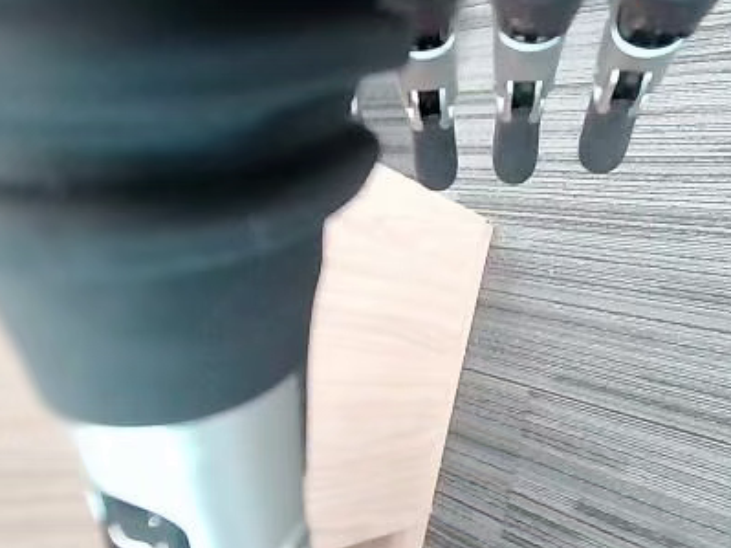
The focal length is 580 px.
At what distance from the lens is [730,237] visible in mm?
590

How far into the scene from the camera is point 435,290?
699 mm

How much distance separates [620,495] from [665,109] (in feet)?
1.443

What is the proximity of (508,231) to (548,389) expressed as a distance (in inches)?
8.47

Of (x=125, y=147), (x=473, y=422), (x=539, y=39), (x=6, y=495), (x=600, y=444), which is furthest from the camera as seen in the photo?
(x=473, y=422)

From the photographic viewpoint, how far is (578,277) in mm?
686

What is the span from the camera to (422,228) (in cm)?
66.4

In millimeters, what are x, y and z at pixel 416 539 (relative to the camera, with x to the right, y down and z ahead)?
(68, 354, 739)

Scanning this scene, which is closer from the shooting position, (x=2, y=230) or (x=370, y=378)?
(x=2, y=230)

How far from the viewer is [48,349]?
6.4 cm

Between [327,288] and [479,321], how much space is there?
27.5 centimetres

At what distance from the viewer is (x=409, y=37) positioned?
0.231ft

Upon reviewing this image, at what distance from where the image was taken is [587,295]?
0.674 m

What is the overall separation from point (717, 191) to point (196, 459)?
678mm

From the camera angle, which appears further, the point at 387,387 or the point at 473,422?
the point at 473,422

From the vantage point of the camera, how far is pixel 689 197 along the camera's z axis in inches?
24.60

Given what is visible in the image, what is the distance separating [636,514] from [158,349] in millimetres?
658

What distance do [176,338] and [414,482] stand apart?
0.717 metres

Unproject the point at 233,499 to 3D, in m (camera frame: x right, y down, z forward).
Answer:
(-0.017, 0.029, 0.073)

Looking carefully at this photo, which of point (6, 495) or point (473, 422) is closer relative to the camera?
point (6, 495)

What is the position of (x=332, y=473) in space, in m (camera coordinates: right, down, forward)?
(-0.036, 0.218, 0.615)

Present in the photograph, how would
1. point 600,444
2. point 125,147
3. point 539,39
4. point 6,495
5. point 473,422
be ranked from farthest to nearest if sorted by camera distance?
1. point 473,422
2. point 600,444
3. point 6,495
4. point 539,39
5. point 125,147

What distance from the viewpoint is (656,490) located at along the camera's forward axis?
578 millimetres
